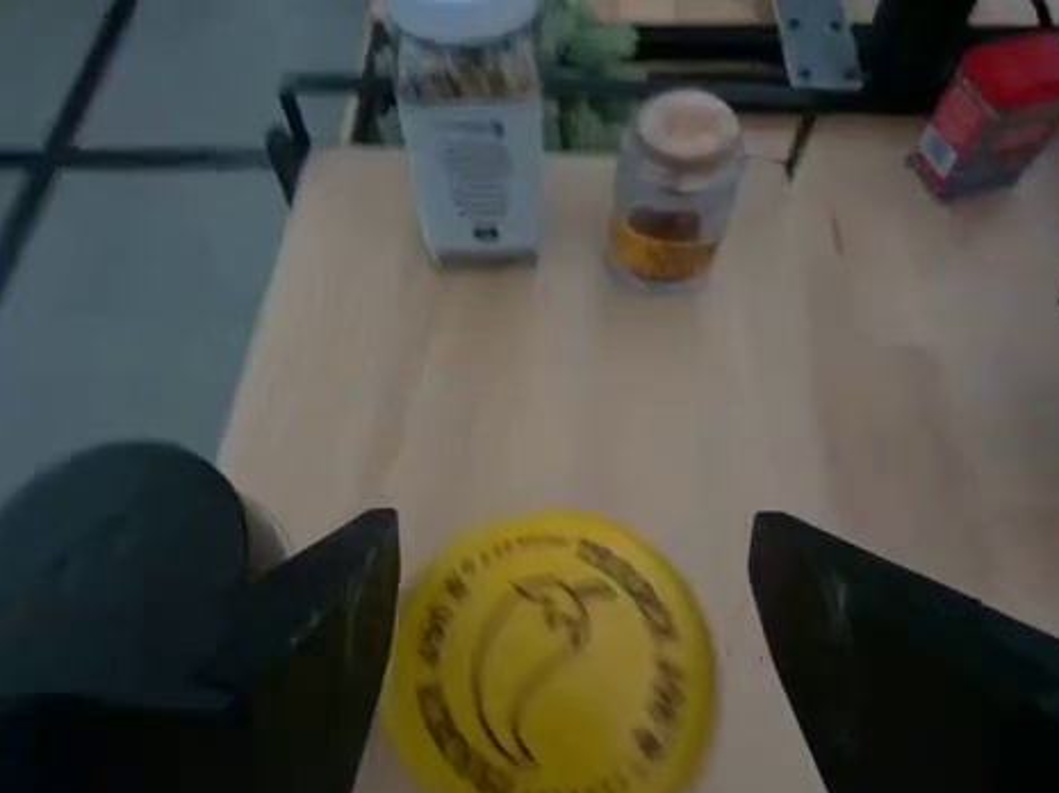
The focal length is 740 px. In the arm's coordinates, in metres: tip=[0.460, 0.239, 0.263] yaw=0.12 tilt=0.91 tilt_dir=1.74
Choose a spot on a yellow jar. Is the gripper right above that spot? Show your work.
Yellow jar: pixel (549, 661)
Going straight down, the gripper lands at: (580, 546)
Gap right in the image ≈ -0.005 m
Gap up in the image ≈ -0.018 m
Image right, in the arm's axes = (cos(yaw), sin(yaw)) = (cos(0.12), sin(0.12)) = (0.993, 0.120)
Image up, in the arm's axes = (-sin(yaw), cos(yaw)) = (-0.120, 0.993)
Move = gap right * image right + gap up * image up = -0.005 * (0.993, 0.120) + (-0.018) * (-0.120, 0.993) = (-0.003, -0.018) m
New position = tip + move = (0.460, 0.239) + (-0.003, -0.018) = (0.457, 0.221) m
Distance to move = sqrt((-0.003)^2 + (-0.018)^2) = 0.018 m
Lined up (within 0.02 m)? 0.018 < 0.02, so yes
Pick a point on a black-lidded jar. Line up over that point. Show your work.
Black-lidded jar: pixel (99, 568)
Going straight down, the gripper lands at: (580, 546)
Gap right in the image ≈ -0.068 m
Gap up in the image ≈ -0.005 m
Image right, in the arm's axes = (cos(yaw), sin(yaw)) = (cos(0.12), sin(0.12)) = (0.993, 0.120)
Image up, in the arm's axes = (-sin(yaw), cos(yaw)) = (-0.120, 0.993)
Move = gap right * image right + gap up * image up = -0.068 * (0.993, 0.120) + (-0.005) * (-0.120, 0.993) = (-0.067, -0.013) m
New position = tip + move = (0.460, 0.239) + (-0.067, -0.013) = (0.393, 0.226) m
Distance to move = sqrt((-0.067)^2 + (-0.013)^2) = 0.068 m
Lined up to begin with (within 0.02 m)? 0.068 >= 0.02, so no
